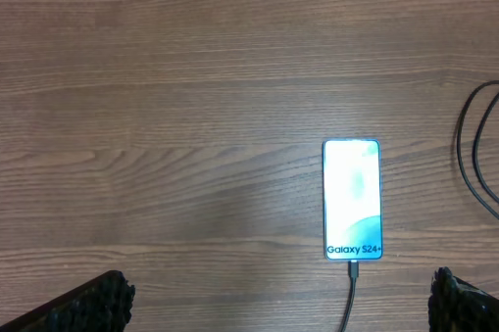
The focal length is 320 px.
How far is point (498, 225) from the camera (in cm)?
43.2
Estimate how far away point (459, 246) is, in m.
0.427
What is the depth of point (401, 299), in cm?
41.6
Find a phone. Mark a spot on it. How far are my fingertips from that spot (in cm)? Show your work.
Where the fingertips would meet: at (281, 289), depth ≈ 9.5 cm
Phone: at (352, 158), depth ≈ 41.9 cm
Forward = object depth − fingertip depth = 41.9 − 9.5 = 32.4 cm
Right of the fingertips ≈ 9.0 cm
Down from the fingertips ≈ -5.8 cm
Total distance = √(forward² + right² + down²) = √(32.4² + 9.0² + (-5.8)²) = 34.1 cm
